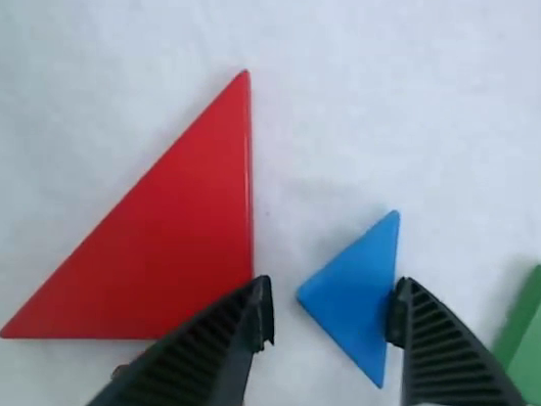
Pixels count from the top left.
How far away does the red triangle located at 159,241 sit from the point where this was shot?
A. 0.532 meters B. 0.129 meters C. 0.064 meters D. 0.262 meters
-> B
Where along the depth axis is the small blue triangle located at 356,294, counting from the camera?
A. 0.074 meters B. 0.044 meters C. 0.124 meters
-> C
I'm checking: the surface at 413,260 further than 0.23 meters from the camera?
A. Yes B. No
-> B
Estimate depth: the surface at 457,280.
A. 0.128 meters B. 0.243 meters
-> A
